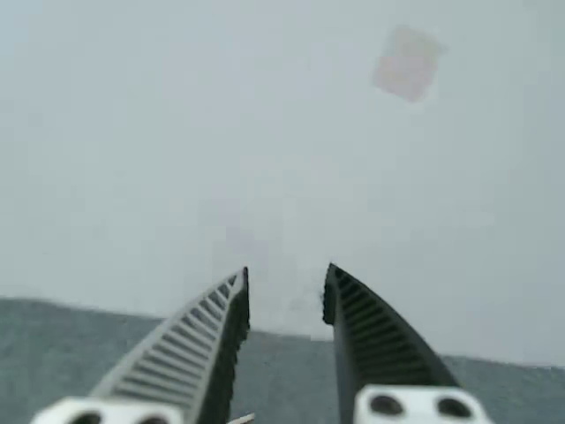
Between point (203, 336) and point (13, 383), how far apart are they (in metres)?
0.361

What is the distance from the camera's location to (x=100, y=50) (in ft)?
1.133

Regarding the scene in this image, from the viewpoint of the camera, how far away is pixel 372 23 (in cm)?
37.5

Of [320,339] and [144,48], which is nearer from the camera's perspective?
[144,48]

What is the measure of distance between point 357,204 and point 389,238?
66 mm

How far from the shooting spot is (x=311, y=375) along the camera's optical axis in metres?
0.497

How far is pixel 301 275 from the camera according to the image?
487 mm

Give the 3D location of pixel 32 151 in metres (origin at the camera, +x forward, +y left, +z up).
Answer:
(0.378, 0.234, 0.058)

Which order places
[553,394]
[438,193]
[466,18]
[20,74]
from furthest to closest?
[553,394]
[438,193]
[466,18]
[20,74]

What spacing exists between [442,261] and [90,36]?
454 millimetres

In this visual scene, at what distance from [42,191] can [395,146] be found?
1.193 feet

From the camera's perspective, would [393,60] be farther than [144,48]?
Yes

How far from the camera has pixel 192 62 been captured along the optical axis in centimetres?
36.1

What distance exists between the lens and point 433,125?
426 millimetres

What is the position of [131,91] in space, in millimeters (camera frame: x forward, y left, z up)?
(365, 136, 111)

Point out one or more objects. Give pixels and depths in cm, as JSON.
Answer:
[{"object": "pale wall", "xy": [282, 132], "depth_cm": 40.2}]

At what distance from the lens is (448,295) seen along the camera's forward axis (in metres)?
0.535

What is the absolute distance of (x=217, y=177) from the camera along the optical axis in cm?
41.5
